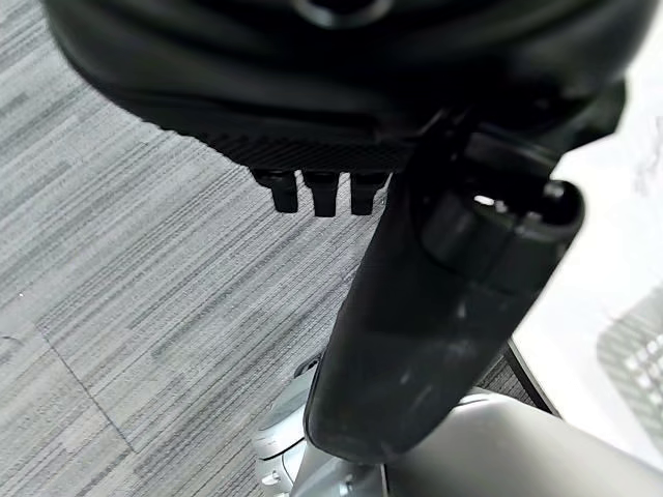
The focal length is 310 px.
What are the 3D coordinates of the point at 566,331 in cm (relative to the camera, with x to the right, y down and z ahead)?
(16.9, 5.5, 24.3)

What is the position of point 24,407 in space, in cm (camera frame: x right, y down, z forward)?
(-57.7, 26.3, 54.7)

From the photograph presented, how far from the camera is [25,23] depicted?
713 mm

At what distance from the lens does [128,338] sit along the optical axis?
580 mm

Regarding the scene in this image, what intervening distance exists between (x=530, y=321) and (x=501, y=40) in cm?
24.6

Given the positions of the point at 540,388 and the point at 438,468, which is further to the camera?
the point at 540,388

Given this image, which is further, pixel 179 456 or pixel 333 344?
pixel 179 456

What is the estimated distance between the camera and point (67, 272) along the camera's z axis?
0.599 metres

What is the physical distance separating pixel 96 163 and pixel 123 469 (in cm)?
58.9

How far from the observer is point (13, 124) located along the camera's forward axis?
65.7 cm

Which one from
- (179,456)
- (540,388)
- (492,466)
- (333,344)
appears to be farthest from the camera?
(179,456)

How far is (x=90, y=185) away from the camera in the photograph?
63.7 centimetres

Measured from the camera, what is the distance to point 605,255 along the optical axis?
257 mm

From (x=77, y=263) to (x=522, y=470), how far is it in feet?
2.514

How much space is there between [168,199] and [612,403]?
73.1 cm

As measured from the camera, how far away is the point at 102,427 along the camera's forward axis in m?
0.548

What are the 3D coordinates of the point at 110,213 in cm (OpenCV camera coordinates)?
(-47.4, -9.3, 62.7)

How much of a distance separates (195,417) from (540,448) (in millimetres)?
595

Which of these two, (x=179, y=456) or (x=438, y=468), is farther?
(x=179, y=456)

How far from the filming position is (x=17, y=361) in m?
0.561

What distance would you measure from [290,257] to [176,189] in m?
0.275

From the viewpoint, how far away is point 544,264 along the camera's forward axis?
52 millimetres

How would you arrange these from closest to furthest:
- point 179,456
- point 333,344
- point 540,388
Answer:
1. point 333,344
2. point 540,388
3. point 179,456
